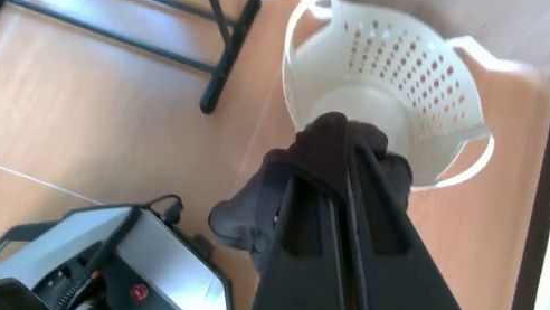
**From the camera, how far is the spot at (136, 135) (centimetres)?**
approx. 110.6 cm

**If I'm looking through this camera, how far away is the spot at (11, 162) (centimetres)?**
approx. 111.2 cm

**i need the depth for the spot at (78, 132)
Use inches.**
approx. 44.1 in

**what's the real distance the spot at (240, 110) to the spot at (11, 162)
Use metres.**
approx. 0.683 m

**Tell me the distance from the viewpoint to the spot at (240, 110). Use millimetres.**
approx. 1102 mm

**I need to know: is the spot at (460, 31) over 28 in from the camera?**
yes

